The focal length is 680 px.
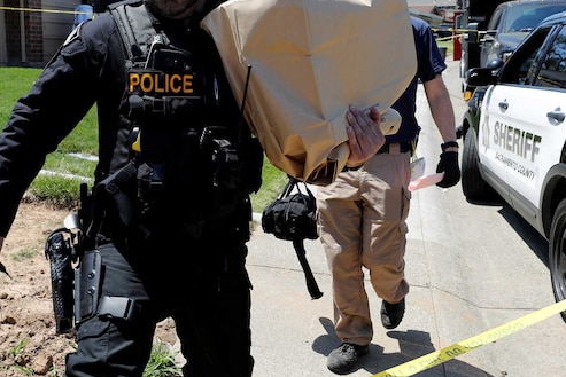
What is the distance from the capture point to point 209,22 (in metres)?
1.97

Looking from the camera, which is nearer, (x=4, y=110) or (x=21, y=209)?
(x=21, y=209)

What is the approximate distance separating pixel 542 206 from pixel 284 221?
2.43 metres

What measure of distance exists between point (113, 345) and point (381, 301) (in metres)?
2.49

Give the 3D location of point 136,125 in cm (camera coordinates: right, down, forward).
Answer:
(-42, -18, 191)

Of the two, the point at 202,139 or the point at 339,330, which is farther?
the point at 339,330

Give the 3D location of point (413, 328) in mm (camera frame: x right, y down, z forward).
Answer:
(713, 770, 3868)

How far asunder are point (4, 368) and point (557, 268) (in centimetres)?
323

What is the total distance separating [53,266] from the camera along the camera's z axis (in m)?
2.00

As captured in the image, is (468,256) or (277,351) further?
(468,256)

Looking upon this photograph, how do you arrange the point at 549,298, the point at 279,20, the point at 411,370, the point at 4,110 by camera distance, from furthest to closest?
the point at 4,110 → the point at 549,298 → the point at 411,370 → the point at 279,20

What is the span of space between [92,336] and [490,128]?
4.90 meters

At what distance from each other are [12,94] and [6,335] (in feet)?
27.7

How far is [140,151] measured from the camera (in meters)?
1.90

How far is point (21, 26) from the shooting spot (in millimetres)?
18386

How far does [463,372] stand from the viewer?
11.1 feet

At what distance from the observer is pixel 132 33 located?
1.99 meters

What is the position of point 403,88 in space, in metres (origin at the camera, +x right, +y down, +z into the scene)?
(0.38, -0.32, 2.18)

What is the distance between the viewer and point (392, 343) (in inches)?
145

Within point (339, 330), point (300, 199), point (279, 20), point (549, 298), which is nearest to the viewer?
point (279, 20)

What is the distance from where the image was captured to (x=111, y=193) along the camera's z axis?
1.93 m

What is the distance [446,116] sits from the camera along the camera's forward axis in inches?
145

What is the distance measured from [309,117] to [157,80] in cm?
44
